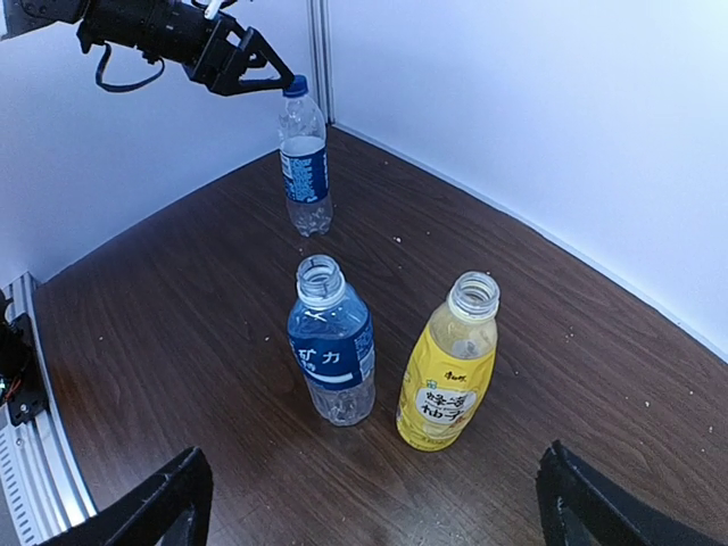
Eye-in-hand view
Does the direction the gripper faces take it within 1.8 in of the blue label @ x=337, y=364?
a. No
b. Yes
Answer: a
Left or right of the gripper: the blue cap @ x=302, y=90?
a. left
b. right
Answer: a
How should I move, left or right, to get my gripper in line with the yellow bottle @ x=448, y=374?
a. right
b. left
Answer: a
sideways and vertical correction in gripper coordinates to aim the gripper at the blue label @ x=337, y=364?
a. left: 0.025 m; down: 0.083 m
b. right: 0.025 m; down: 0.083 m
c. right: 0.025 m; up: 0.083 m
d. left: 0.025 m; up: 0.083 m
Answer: a
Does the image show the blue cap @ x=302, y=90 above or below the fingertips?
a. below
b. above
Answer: b
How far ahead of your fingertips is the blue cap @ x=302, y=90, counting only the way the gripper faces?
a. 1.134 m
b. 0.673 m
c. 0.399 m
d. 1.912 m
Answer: c
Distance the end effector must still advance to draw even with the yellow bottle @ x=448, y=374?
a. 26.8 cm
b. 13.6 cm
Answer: b
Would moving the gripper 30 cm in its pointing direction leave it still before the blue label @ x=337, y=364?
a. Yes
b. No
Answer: b
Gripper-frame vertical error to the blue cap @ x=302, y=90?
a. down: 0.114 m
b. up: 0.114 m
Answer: b
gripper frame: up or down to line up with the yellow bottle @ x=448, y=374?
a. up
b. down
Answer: b
